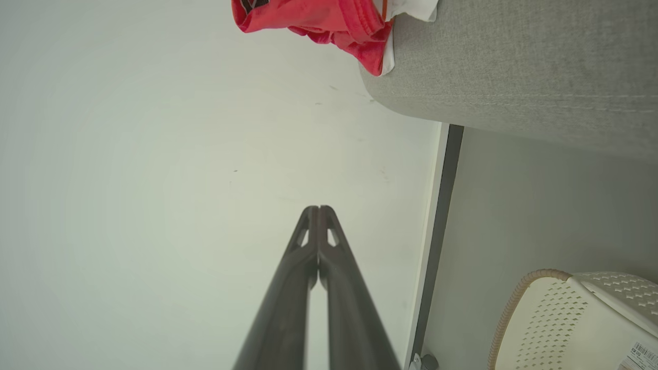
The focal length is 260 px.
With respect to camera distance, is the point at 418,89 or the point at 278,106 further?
the point at 278,106

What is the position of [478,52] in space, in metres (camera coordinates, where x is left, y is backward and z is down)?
(-0.102, -0.176, -0.091)

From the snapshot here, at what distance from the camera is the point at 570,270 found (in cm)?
41.3

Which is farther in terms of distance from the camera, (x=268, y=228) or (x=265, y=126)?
(x=268, y=228)

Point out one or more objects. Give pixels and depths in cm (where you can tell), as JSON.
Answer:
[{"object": "basket", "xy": [518, 291], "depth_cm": 36.1}, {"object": "sofa", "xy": [518, 66], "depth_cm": 15.2}, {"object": "small label", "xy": [643, 357]}, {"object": "clothing", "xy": [318, 18], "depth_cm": 21.4}]

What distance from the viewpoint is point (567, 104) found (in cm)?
13.9

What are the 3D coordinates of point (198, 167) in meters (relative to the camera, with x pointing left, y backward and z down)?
(0.319, -0.617, -0.043)

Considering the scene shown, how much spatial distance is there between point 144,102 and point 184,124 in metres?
0.089

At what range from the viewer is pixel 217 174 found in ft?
2.066

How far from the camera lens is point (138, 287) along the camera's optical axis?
0.698m

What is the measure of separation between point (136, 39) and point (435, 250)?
925 millimetres

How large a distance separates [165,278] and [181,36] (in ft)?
2.053

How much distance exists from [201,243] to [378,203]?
50.7 centimetres

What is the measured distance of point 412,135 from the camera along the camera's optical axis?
2.156 feet

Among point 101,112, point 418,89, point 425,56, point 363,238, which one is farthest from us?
point 363,238

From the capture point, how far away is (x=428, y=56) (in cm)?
23.1

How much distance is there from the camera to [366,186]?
0.690m

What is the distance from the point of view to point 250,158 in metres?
0.627
